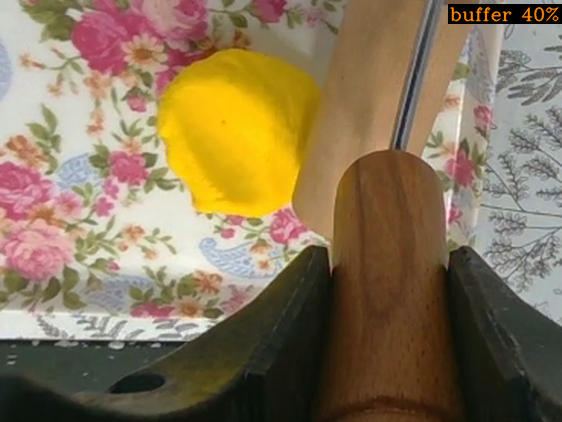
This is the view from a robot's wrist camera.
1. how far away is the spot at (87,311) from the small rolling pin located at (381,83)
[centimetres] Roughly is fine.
21 centimetres
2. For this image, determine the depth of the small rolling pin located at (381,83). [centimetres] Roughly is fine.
20 centimetres
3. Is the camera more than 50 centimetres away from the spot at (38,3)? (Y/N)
N
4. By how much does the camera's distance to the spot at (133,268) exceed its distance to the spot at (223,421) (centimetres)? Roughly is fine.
27 centimetres
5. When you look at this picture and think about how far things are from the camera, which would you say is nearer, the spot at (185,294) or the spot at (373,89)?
the spot at (373,89)
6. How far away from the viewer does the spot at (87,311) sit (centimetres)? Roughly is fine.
35 centimetres
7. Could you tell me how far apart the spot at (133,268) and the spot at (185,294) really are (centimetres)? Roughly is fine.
3 centimetres
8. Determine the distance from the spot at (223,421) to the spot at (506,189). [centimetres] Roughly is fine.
26 centimetres
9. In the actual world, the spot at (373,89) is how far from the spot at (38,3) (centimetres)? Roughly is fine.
15 centimetres
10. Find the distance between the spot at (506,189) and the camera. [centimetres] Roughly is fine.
30 centimetres
